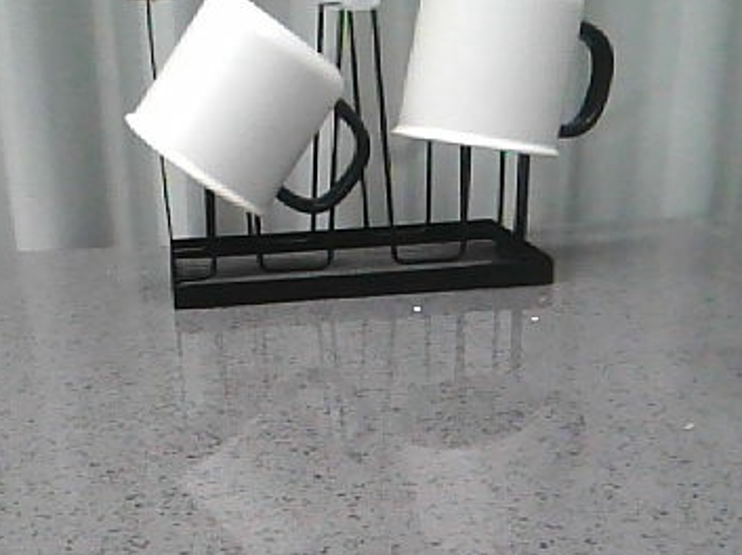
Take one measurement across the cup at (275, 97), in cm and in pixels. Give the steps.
Real size ≈ 8.6 cm
Edges: (210, 188), (311, 48)
Size in pixels = √((311 - 210)² + (188 - 48)²) = 173 px
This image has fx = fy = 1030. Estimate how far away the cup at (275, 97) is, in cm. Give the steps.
Distance = focal length · real size / size in pixels = 1030 · 8.6 / 173 = 51.2 cm
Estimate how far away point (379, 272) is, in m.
0.659
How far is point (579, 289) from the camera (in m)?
0.597
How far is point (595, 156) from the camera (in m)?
0.787
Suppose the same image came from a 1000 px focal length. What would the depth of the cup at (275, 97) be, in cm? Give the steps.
Distance = focal length · real size / size in pixels = 1000 · 8.6 / 173 = 49.7 cm
